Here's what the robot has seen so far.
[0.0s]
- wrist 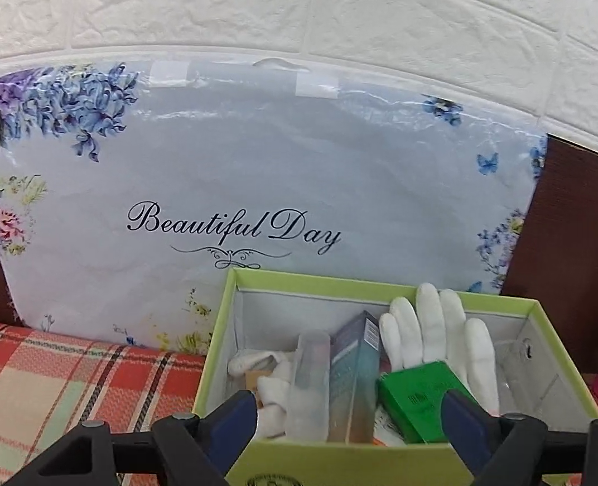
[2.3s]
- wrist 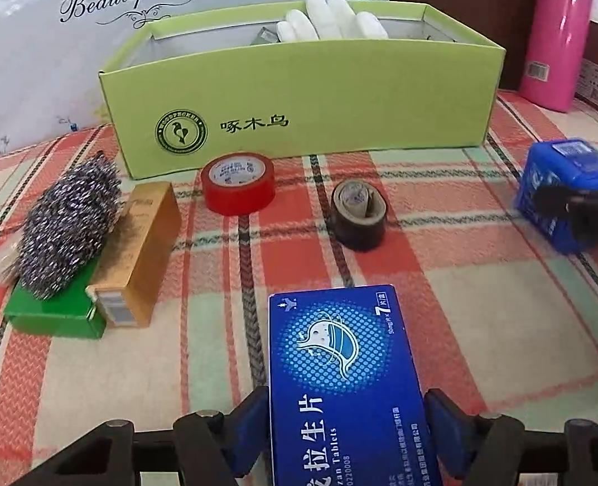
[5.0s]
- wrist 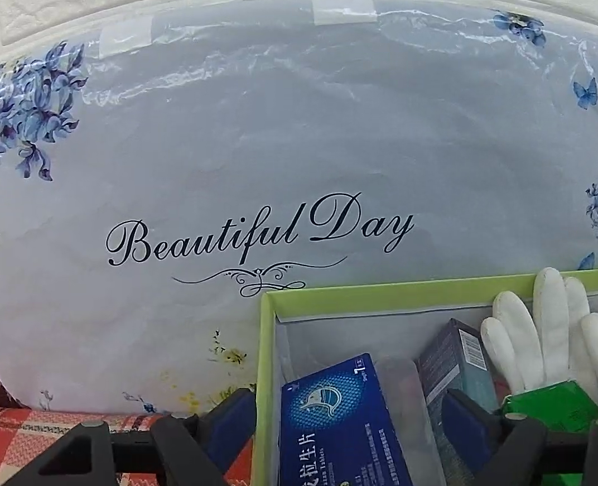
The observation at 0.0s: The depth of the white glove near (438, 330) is 0.325 meters.
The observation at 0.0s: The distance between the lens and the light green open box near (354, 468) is 0.215 meters.
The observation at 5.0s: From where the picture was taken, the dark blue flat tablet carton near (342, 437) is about 0.173 meters away.
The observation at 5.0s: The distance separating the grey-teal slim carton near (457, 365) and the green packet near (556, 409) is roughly 0.061 meters.
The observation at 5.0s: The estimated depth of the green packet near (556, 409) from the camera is 0.172 meters.
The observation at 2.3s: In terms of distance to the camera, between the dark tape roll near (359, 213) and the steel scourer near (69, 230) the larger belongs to the dark tape roll.
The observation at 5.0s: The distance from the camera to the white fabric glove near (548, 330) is 0.214 meters.
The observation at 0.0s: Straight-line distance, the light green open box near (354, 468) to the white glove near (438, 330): 0.150 meters.
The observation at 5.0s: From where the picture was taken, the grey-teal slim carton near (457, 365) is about 0.205 meters away.
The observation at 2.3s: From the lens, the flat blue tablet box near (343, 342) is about 0.154 meters away.
